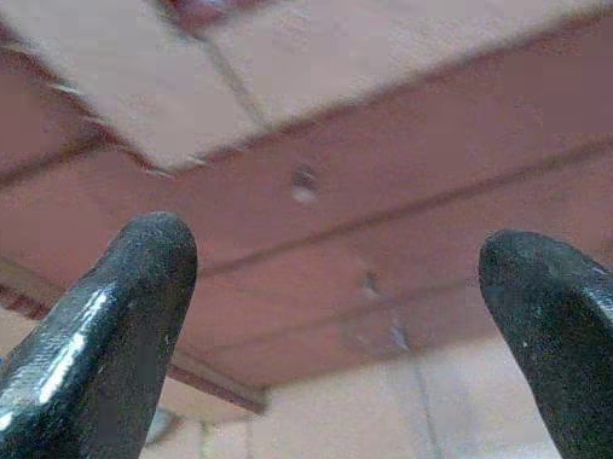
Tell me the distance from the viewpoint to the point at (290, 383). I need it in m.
around 0.767 m
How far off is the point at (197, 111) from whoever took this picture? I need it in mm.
around 212 mm
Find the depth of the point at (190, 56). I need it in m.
around 0.189 m
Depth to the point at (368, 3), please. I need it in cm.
around 17.8 cm
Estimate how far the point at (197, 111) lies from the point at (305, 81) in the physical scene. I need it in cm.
around 4.9 cm
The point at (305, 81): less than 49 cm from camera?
yes
